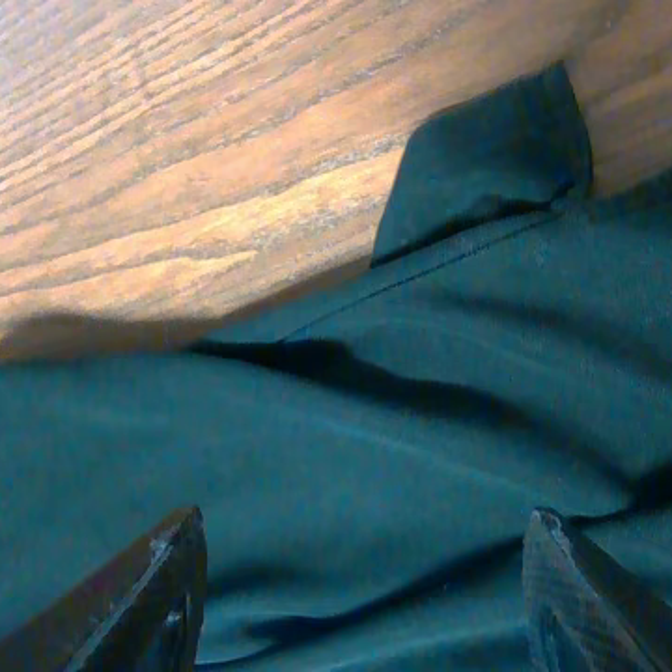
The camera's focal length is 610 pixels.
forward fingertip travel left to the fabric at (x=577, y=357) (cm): 11.2
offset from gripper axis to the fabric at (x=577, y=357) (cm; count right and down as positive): 7.1, 2.2
